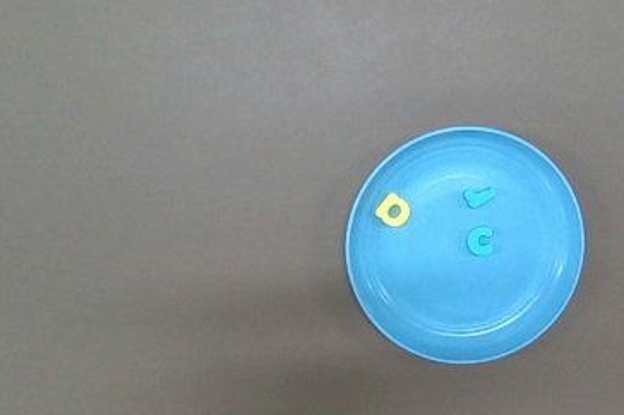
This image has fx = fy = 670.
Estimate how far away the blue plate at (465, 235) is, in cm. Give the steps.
Actual size ≈ 19.6 cm
Edges: (347, 245), (583, 245)
Apparent size = 583 − 347 = 236 px
Distance from the camera = focal length × actual size ÷ apparent size = 670 × 19.6 ÷ 236 = 55.6 cm
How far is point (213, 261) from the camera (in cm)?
56.0
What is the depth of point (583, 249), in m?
0.550
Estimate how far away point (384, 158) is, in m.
0.531
